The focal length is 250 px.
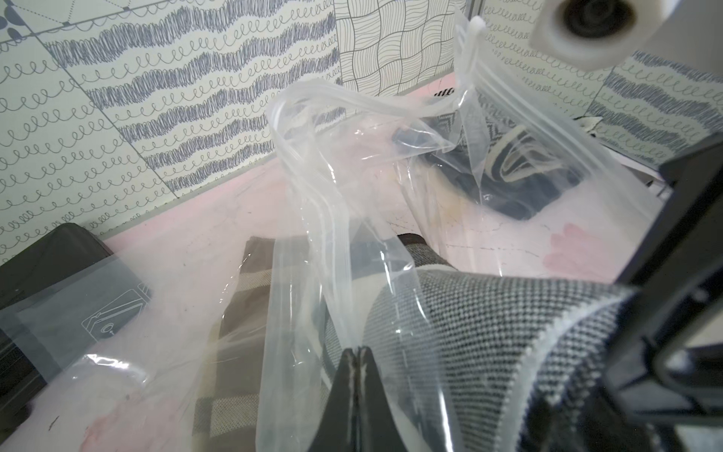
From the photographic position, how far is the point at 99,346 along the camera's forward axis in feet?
1.139

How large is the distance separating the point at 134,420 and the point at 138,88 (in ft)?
1.395

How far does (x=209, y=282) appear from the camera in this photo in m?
0.391

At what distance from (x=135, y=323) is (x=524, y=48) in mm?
915

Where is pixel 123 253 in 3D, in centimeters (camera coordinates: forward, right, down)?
(43.7, -40.3, 5.4)

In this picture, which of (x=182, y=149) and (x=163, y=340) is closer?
(x=163, y=340)

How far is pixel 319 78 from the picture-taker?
536 mm

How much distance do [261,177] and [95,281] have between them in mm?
284

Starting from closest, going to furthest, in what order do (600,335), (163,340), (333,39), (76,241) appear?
(600,335), (163,340), (76,241), (333,39)

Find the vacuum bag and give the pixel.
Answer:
(313, 235)

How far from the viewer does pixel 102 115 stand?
384mm

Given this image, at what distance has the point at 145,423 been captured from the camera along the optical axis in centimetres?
29.3

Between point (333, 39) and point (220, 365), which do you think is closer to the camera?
point (220, 365)

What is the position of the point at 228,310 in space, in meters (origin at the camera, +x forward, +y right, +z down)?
(0.362, -0.183, 0.121)

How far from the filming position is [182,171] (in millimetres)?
497

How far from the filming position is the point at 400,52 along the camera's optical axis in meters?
0.608

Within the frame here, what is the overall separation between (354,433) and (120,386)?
1.358ft

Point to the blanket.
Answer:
(489, 332)

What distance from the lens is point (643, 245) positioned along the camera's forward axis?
0.073 metres
